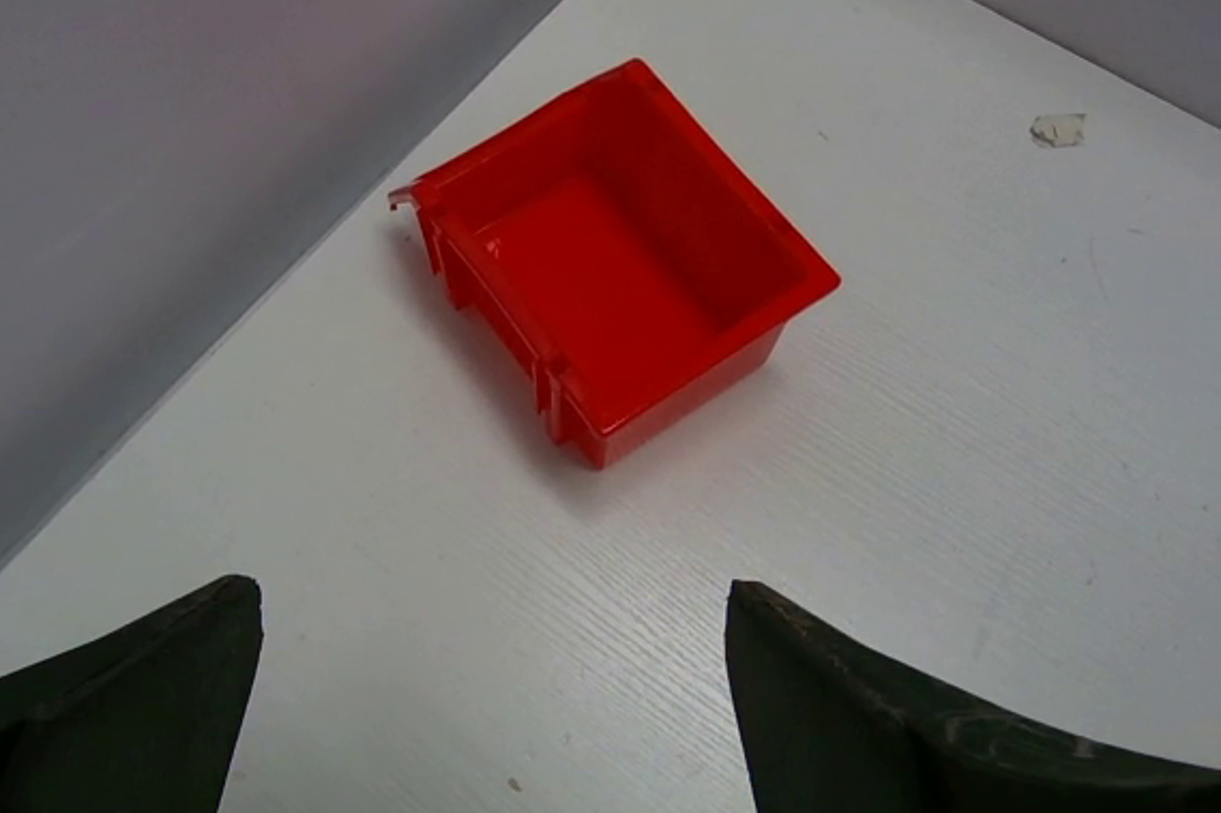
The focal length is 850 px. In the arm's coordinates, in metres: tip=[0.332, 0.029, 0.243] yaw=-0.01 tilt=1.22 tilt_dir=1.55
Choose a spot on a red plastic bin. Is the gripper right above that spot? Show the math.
Red plastic bin: at (599, 228)
Going straight down, the gripper lands at: (504, 718)
Offset right in the image: about 0.048 m
Offset up in the image: about 0.245 m
Image right, in the arm's axes = (cos(yaw), sin(yaw)) = (cos(-0.01), sin(-0.01)) = (1.000, -0.010)
Image up, in the arm's axes = (-sin(yaw), cos(yaw)) = (0.010, 1.000)
Move = offset right * image right + offset up * image up = 0.048 * (1.000, -0.010) + 0.245 * (0.010, 1.000) = (0.050, 0.245) m
Goal = tip + move = (0.332, 0.029) + (0.050, 0.245) = (0.382, 0.274) m
Length of the move = sqrt(0.050^2 + 0.245^2) = 0.250 m
Lined up (within 0.02 m)? 0.250 >= 0.02, so no
